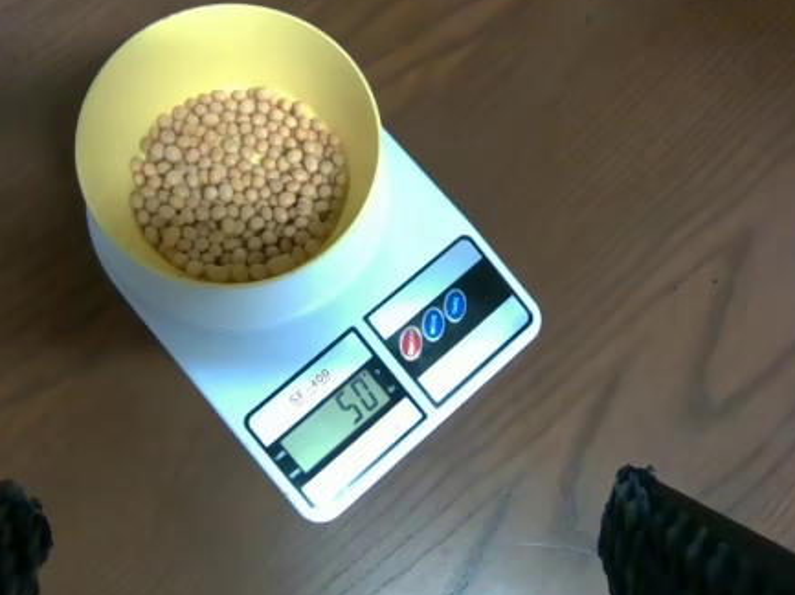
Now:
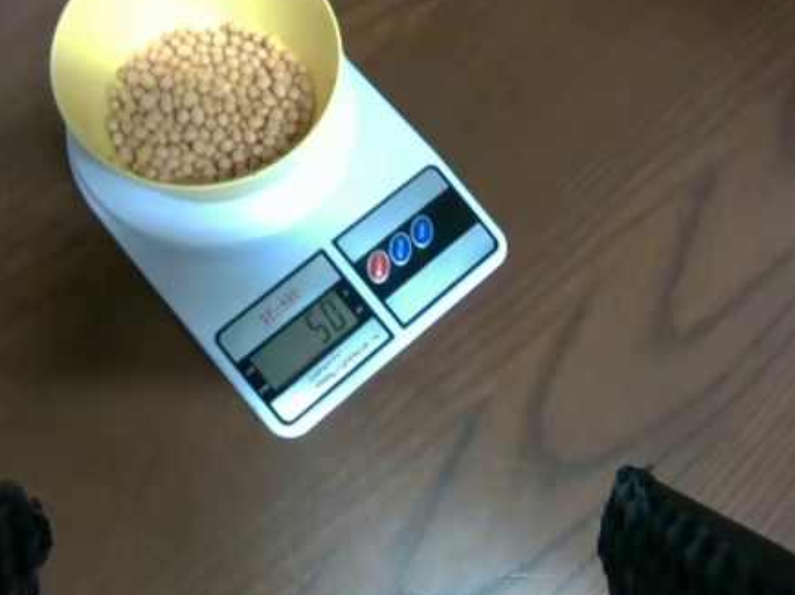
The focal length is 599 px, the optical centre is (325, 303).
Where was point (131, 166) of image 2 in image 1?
[157, 248]
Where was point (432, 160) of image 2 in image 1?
[466, 230]
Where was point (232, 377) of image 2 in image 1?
[262, 461]
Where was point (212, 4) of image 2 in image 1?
[239, 71]
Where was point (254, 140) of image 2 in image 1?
[285, 219]
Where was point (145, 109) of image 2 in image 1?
[171, 185]
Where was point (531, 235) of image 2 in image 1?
[565, 303]
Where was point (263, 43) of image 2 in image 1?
[292, 110]
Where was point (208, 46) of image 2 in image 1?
[235, 114]
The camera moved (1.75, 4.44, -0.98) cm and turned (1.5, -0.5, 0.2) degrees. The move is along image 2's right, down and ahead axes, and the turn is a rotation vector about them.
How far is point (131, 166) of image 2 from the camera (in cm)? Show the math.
In image 1: (157, 248)
Lens distortion: small
Without the rotation = (157, 248) rotated by (-1.5, 0.5, -0.2) degrees = (163, 264)
Disparity in y = 264 - 166 = 98 px
Pixels from centre = 264 - 303 = -39 px
Depth = (focal length · move down - pixels from centre · move ahead) / disparity = (599 · 4.44 - (-39) · (-0.98)) / 98 = (2659.56 - 38.22) / 98 = 2621.34 / 98 = 26.7 cm
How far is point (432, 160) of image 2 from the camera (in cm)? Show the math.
In image 1: (466, 230)
Lens distortion: small
Without the rotation = (466, 230) rotated by (-1.5, 0.5, -0.2) degrees = (471, 245)
Disparity in y = 245 - 160 = 85 px
Pixels from centre = 245 - 303 = -58 px
Depth = (focal length · move down - pixels from centre · move ahead) / disparity = (599 · 4.44 - (-58) · (-0.98)) / 85 = (2659.56 - 56.84) / 85 = 2602.72 / 85 = 30.6 cm
